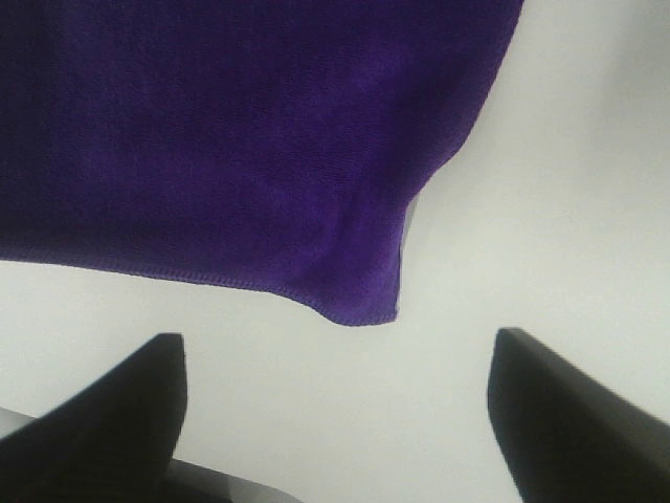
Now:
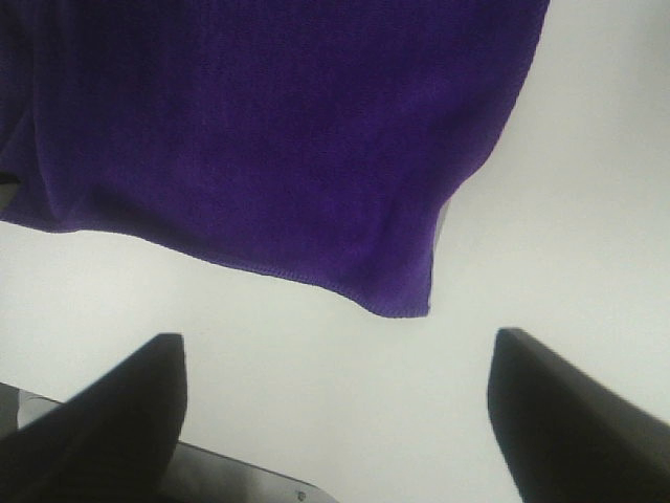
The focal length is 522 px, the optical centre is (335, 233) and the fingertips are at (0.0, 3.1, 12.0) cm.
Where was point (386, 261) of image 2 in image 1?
[346, 265]
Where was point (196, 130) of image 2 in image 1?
[112, 111]
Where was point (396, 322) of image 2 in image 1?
[360, 329]
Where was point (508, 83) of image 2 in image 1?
[487, 51]
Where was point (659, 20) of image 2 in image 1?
out of view
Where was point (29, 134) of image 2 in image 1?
out of view
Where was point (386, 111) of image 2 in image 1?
[340, 87]
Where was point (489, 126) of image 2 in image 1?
[464, 106]
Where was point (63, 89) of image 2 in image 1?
out of view
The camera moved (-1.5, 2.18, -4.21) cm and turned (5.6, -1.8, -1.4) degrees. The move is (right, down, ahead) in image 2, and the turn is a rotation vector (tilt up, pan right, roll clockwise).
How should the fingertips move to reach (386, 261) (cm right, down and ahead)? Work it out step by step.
Same point in image 1: (346, 265)
Lens distortion: small
With the camera's turn undone = (346, 265) rotated by (-5.6, 1.8, 1.4) degrees = (361, 317)
Disparity in y = 317 - 261 = 56 px
Pixels from centre = 317 - 233 = 84 px
Depth = (focal length * move down - pixels from centre * move ahead) / disparity = (522 * 2.18 - 84 * (-4.21)) / 56 = (1137.96 - (-353.64)) / 56 = 1491.6 / 56 = 26.6 cm
Right of the camera = (x - centre x) * depth / focal length = (386 - 335) * 26.6 / 522 = 2.6 cm
Down from the camera = (y - centre y) * depth / focal length = (261 - 233) * 26.6 / 522 = 1.4 cm
From the fingertips = (right, down, depth) - fingertips = (2.6, 1.4, 26.6) - (0.0, 3.1, 12.0) = (2.6, -1.7, 14.6) cm
If I closed now, would that point be between the fingertips? no
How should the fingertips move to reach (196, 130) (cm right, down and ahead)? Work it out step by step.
Same point in image 1: (112, 111)
Lens distortion: small
With the camera's turn undone = (112, 111) rotated by (-5.6, 1.8, 1.4) degrees = (137, 160)
Disparity in x = 137 - 196 = -59 px
Pixels from centre = 137 - 335 = -198 px
Depth = (focal length * move right - pixels from centre * move ahead) / disparity = (522 * (-1.5) - (-198) * (-4.21)) / (-59) = (-783 - 833.58) / (-59) = -1616.58 / (-59) = 27.4 cm
Right of the camera = (x - centre x) * depth / focal length = (196 - 335) * 27.4 / 522 = -7.3 cm
Down from the camera = (y - centre y) * depth / focal length = (130 - 233) * 27.4 / 522 = -5.4 cm
From the fingertips = (right, down, depth) - fingertips = (-7.3, -5.4, 27.4) - (0.0, 3.1, 12.0) = (-7.3, -8.5, 15.4) cm
If I closed now, would that point be between the fingertips? no
